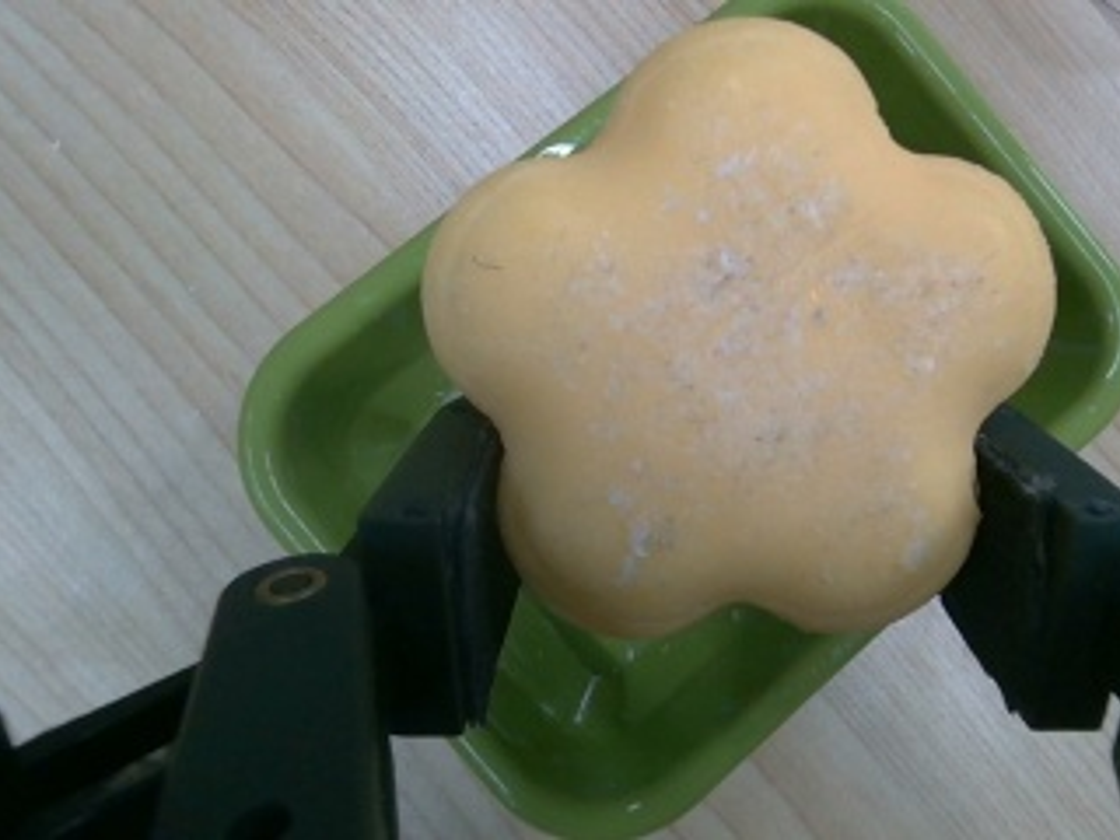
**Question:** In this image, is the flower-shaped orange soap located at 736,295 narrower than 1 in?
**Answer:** No

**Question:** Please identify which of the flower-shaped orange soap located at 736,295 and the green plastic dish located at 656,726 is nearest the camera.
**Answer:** flower-shaped orange soap

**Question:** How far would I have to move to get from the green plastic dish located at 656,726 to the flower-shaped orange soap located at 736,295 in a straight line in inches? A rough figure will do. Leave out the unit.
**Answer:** 3

